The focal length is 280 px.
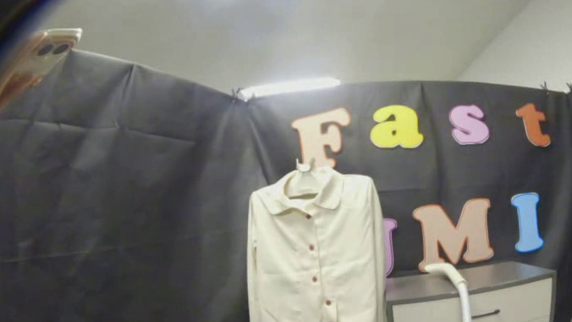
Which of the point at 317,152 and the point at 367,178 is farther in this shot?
the point at 317,152

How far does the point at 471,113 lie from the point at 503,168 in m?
0.331

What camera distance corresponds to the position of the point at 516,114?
1000 millimetres

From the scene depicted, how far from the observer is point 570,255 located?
2.277 ft

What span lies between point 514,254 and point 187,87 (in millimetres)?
1626

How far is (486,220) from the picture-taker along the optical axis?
901 millimetres

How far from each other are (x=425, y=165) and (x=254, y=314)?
921 mm

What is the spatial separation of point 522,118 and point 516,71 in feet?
2.737

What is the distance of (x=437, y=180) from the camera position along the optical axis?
1014 mm

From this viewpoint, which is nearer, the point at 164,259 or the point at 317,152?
the point at 164,259

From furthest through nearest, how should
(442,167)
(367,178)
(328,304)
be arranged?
1. (442,167)
2. (367,178)
3. (328,304)

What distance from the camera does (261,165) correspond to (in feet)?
4.039

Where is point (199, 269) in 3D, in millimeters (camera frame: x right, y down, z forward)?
(-317, 385, 849)

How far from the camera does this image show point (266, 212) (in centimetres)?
82.7

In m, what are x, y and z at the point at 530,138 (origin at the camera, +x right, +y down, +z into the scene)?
(1.111, -0.211, 0.943)

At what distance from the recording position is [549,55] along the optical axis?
3.454ft

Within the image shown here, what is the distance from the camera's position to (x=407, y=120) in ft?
3.705
